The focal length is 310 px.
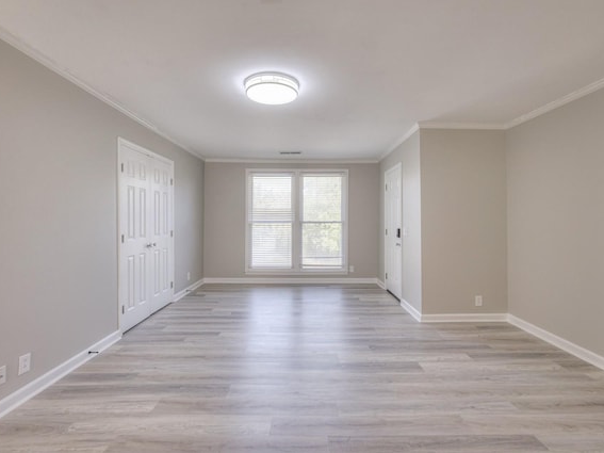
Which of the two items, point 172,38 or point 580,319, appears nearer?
point 172,38

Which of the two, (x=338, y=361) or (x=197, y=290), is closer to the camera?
(x=338, y=361)

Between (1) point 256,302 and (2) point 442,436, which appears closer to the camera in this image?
(2) point 442,436

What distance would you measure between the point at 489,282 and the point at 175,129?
4.57m

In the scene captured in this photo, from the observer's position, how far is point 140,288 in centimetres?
384

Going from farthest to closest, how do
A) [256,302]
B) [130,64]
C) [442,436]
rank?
[256,302]
[130,64]
[442,436]

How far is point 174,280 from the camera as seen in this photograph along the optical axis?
15.8 feet

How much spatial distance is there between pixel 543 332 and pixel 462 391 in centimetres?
171

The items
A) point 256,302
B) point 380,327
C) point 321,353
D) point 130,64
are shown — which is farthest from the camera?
point 256,302

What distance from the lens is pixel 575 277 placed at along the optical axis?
9.38 ft

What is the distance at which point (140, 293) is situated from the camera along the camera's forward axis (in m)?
3.84

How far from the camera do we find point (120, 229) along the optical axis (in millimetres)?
3379

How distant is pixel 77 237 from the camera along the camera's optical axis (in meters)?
2.72

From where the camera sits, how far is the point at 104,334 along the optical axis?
123 inches

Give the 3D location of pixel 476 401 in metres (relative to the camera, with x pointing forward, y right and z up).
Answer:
(2.14, 1.24, -1.24)

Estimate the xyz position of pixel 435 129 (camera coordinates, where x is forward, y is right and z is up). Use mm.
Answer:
(3816, 1680, 1223)

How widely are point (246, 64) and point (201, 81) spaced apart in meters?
0.54

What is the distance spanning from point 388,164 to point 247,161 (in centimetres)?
273

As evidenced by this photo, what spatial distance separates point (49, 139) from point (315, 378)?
2.83 meters

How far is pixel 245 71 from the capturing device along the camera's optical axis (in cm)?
250

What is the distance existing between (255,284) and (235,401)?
3925 millimetres

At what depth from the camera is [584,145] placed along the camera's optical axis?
279 centimetres

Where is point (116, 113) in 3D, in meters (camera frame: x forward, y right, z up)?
(3.30, -1.98, 1.21)
